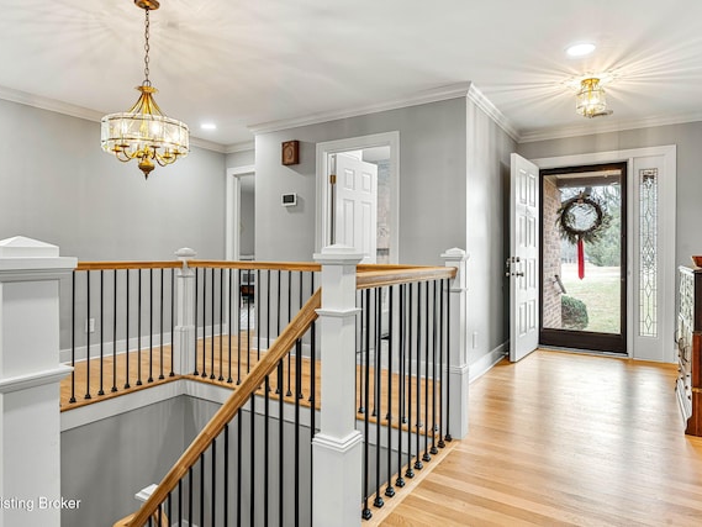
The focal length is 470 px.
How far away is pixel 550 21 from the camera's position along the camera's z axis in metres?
2.81

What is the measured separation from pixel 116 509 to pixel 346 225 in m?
3.10

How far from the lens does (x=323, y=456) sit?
1.71 metres

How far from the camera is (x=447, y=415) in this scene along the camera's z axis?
2851 millimetres

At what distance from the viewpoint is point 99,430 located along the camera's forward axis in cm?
324

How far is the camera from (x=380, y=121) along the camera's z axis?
169 inches

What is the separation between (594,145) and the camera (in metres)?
5.07

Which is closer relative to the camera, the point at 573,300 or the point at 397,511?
the point at 397,511

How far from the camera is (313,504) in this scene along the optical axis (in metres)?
1.74

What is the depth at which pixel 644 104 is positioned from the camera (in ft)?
14.3

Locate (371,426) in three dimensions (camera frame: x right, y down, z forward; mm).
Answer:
(127, 995, 2873)

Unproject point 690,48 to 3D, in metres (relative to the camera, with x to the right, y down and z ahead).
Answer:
(2.23, -1.41, 3.16)

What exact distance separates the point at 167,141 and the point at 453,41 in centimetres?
193

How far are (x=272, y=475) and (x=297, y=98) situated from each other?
3099mm

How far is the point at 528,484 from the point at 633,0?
2599 mm

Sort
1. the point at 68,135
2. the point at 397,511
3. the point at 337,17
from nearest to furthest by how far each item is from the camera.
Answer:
the point at 397,511, the point at 337,17, the point at 68,135

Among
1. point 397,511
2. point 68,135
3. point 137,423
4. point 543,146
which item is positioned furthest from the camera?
point 543,146

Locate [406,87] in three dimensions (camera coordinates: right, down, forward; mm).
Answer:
(452, -1444, 3853)

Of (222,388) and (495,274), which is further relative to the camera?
(495,274)

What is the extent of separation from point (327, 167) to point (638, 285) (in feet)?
11.3

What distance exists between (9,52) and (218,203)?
2949 millimetres

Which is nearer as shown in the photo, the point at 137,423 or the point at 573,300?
the point at 137,423

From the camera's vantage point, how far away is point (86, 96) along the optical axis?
4.09 m
